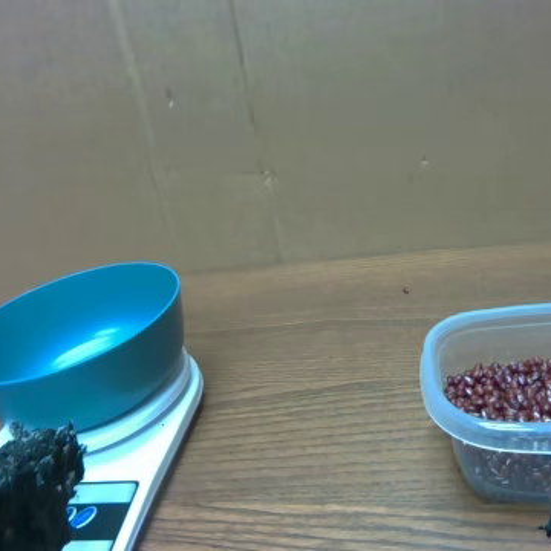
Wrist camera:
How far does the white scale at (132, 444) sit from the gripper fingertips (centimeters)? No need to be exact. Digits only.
30
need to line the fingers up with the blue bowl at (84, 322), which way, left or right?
left
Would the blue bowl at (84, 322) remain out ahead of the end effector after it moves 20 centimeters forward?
yes
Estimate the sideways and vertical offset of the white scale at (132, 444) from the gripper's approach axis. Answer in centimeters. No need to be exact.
14 left, 18 down
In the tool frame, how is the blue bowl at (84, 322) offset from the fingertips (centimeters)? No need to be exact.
22 left, 15 down, 31 forward
